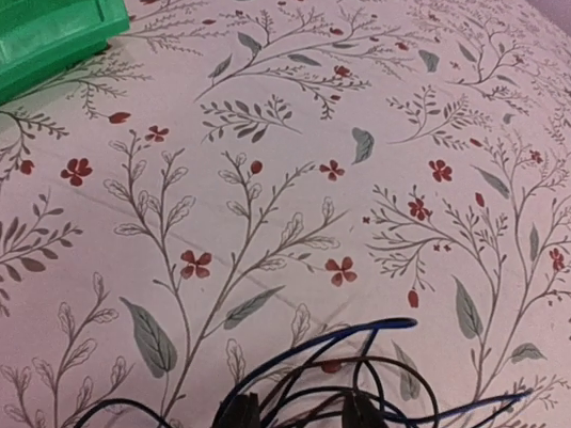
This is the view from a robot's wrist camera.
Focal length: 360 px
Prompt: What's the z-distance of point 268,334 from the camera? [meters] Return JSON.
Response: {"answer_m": 0.137}

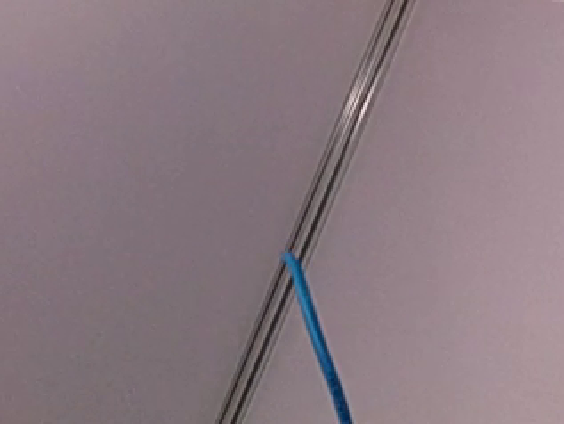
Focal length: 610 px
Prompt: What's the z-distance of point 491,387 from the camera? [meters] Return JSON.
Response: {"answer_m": 0.592}

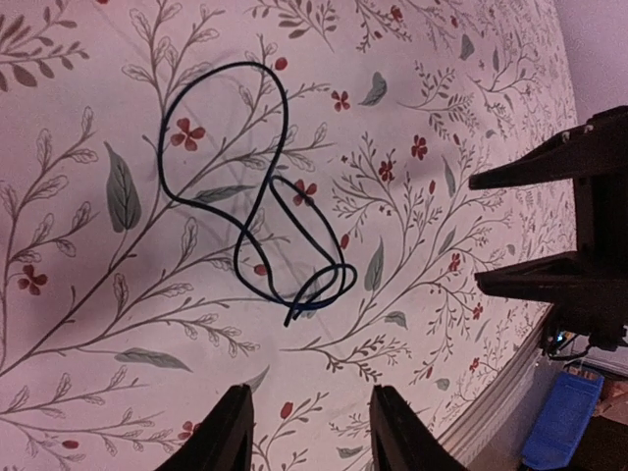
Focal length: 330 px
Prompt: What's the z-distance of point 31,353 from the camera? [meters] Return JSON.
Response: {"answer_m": 0.097}

